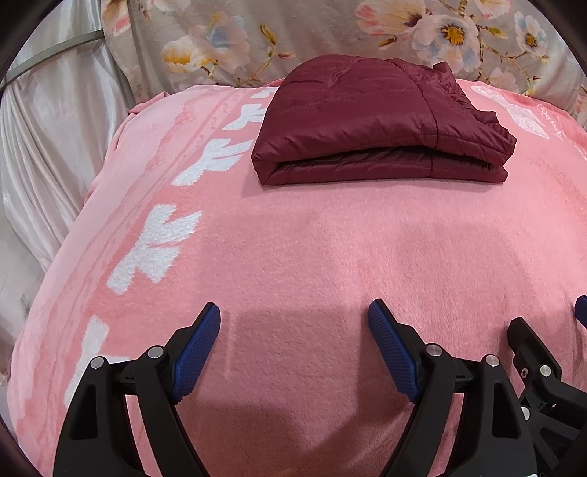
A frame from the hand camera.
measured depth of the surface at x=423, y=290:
11.6 cm.
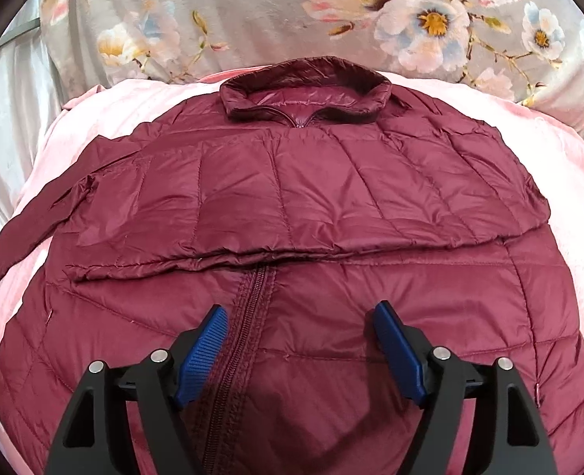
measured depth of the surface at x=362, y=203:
16.1 cm.
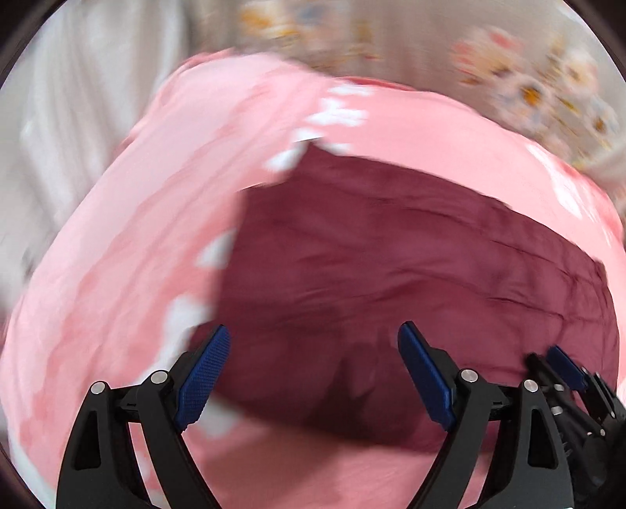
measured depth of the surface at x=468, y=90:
41.1 cm.
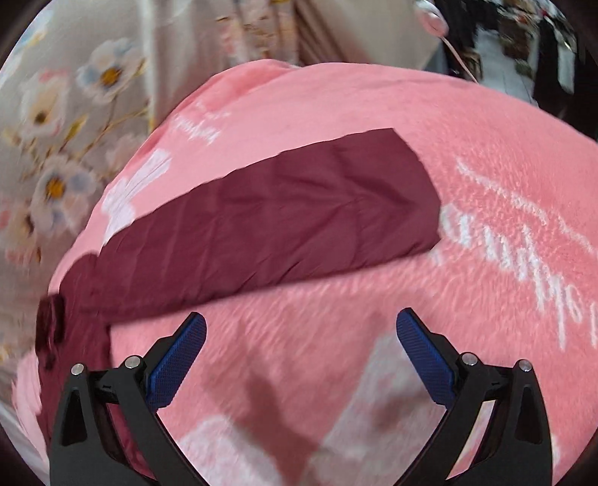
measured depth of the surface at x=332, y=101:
26.9 cm.
